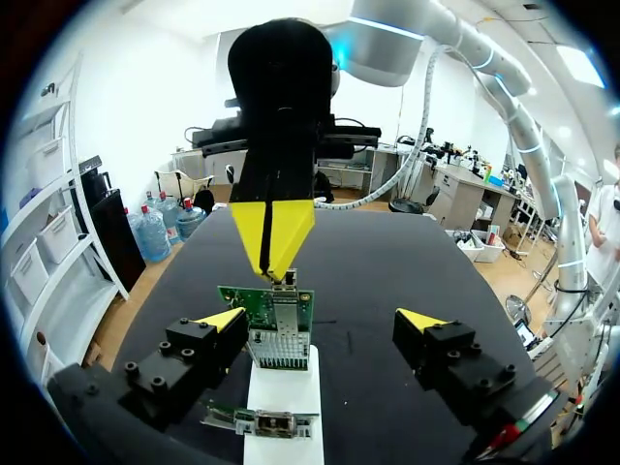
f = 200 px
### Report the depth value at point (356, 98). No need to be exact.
Roughly 223cm.

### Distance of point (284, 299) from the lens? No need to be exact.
Roughly 13cm.

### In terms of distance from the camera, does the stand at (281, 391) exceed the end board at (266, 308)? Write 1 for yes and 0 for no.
1

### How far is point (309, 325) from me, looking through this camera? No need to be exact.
Roughly 14cm.

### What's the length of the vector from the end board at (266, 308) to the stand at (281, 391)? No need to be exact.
Roughly 13cm.

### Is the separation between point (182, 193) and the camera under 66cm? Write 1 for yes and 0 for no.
0

